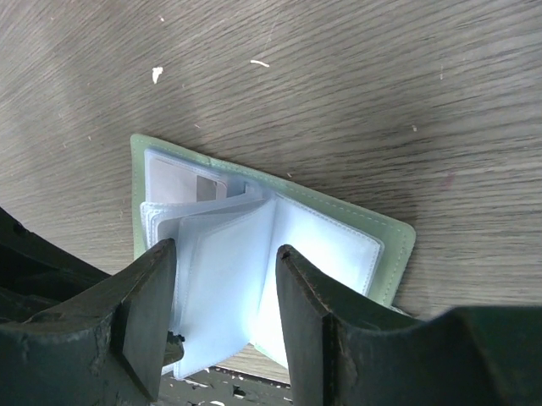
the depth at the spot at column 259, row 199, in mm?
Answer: It's roughly 176 millimetres from the lens.
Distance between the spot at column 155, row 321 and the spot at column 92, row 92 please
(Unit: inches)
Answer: Straight line: 7 inches.
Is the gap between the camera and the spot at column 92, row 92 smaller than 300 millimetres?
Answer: Yes.
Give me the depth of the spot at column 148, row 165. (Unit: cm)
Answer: Estimated at 22 centimetres.
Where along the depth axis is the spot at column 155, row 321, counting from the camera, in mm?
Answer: Maybe 104 millimetres.
